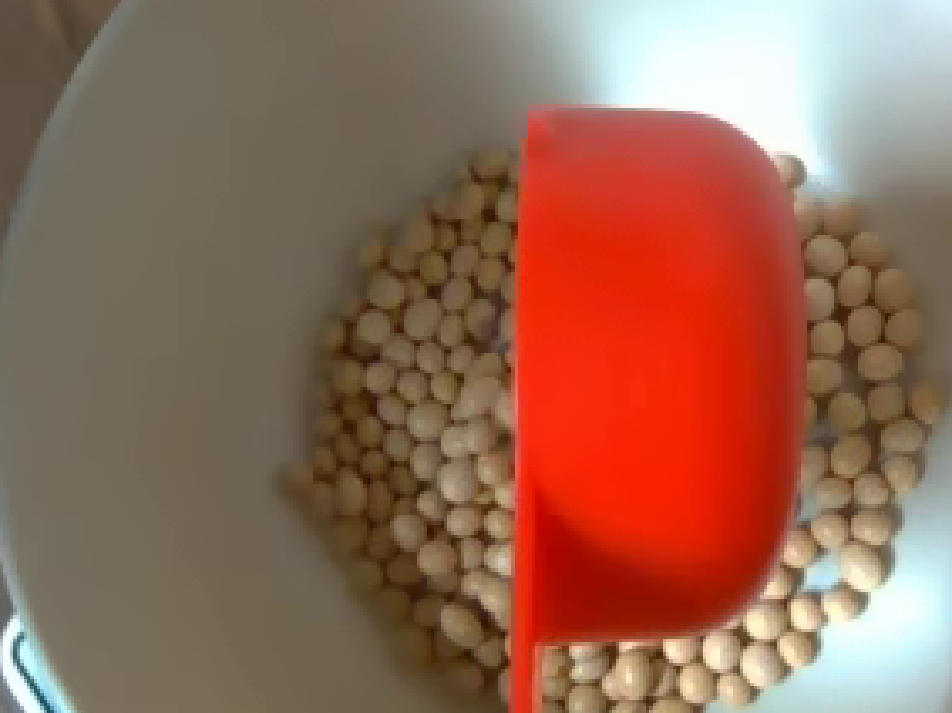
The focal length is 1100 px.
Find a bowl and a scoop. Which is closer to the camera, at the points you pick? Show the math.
Bowl: at (179, 227), depth ≈ 18.1 cm
Scoop: at (654, 361), depth ≈ 10.3 cm
Compare the depths: 10.3 < 18.1
Closer: scoop
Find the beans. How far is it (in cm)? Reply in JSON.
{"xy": [428, 459], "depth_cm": 20.3}
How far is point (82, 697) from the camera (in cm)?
15.5
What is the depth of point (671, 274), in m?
0.104
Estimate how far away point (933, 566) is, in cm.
17.4
